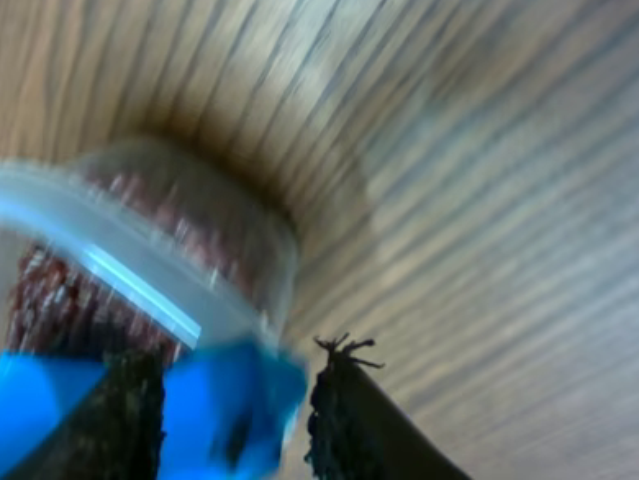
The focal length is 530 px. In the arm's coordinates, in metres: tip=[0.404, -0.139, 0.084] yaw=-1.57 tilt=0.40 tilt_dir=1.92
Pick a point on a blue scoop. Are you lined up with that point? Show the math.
Blue scoop: pixel (236, 387)
Where the gripper would land: (355, 153)
Error right in the image ≈ -0.005 m
Error up in the image ≈ -0.011 m
Image right, in the arm's axes = (cos(yaw), sin(yaw)) = (cos(-1.57), sin(-1.57)) = (0.001, -1.000)
Image up, in the arm's axes = (-sin(yaw), cos(yaw)) = (1.000, 0.001)
Move = error right × image right + error up × image up = -0.005 × (0.001, -1.000) + (-0.011) × (1.000, 0.001) = (-0.011, 0.005) m
Goal = tip + move = (0.404, -0.139) + (-0.011, 0.005) = (0.393, -0.134) m
Length of the move = √((-0.011)² + 0.005²) = 0.012 m
Lined up (within 0.02 m)? 0.012 < 0.02, so yes
